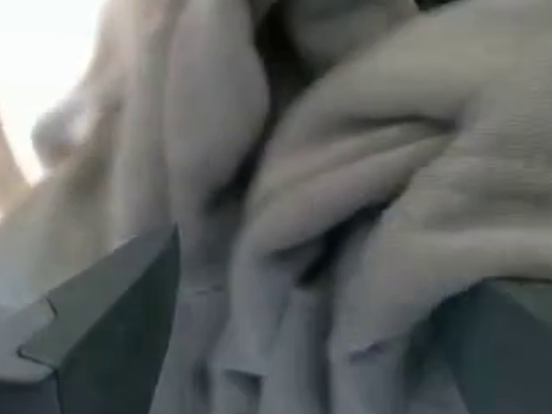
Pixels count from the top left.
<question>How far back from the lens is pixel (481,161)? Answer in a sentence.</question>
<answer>The depth of pixel (481,161) is 3.5 inches.</answer>
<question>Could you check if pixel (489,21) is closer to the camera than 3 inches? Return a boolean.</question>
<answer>false</answer>
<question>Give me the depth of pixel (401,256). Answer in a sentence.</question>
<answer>The estimated depth of pixel (401,256) from the camera is 3.6 inches.</answer>
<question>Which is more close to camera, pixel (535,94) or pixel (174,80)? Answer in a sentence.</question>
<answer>Between pixel (535,94) and pixel (174,80), the one more in the foreground is pixel (535,94).</answer>
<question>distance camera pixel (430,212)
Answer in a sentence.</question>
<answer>The range from the camera to pixel (430,212) is 3.6 inches.</answer>
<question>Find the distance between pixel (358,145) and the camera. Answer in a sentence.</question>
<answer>Pixel (358,145) lies at roughly 4.1 inches from the camera.</answer>
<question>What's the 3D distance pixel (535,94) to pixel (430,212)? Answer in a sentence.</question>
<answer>A straight line from pixel (535,94) to pixel (430,212) would be 1.0 inches long.</answer>
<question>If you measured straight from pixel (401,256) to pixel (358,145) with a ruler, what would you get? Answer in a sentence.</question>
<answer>A string stretched from pixel (401,256) to pixel (358,145) would measure 0.9 inches.</answer>
